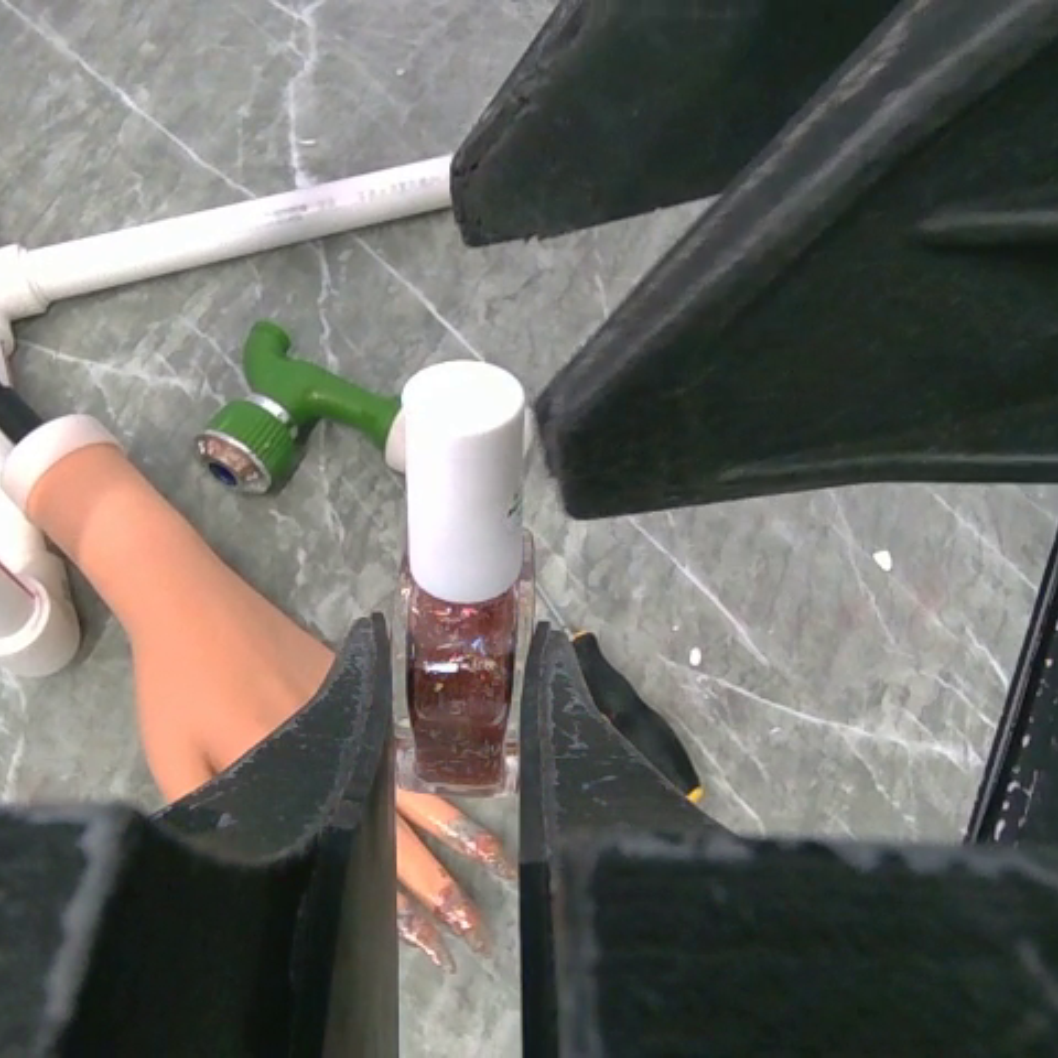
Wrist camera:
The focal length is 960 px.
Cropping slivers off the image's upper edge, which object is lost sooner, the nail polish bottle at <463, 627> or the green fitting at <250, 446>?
the green fitting

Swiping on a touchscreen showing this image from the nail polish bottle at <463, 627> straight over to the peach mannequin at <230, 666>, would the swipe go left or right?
left

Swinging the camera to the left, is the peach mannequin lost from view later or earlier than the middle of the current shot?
later

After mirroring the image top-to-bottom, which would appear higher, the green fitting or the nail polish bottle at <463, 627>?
the nail polish bottle

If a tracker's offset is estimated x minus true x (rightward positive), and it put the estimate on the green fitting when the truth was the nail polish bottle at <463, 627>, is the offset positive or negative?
negative

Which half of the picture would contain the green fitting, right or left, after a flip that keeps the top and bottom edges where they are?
right

